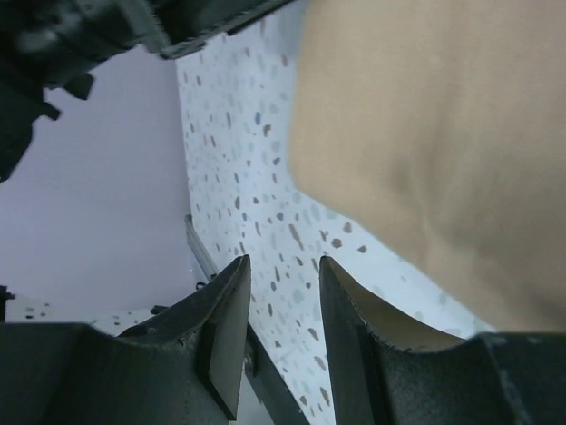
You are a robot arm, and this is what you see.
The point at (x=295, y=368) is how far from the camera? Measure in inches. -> 16.7
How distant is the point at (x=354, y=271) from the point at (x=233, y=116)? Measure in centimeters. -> 25.2
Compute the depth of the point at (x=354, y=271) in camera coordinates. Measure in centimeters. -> 27.3
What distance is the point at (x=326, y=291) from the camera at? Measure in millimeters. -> 120
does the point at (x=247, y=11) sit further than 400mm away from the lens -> Nope
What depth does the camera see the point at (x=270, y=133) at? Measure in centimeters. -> 35.1
